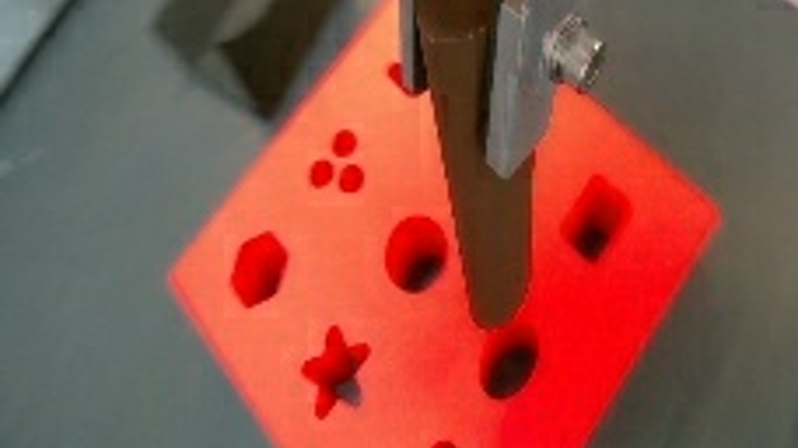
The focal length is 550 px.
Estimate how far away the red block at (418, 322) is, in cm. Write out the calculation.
True size ≈ 23.4 cm
Edges: (227, 203), (592, 431)
Apparent size = √((592 - 227)² + (431 - 203)²) = 430 px
Depth = focal length × true size / apparent size = 550 × 23.4 / 430 = 29.9 cm
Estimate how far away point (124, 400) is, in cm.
36.3
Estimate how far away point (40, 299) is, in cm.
39.7
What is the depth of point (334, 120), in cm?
34.7
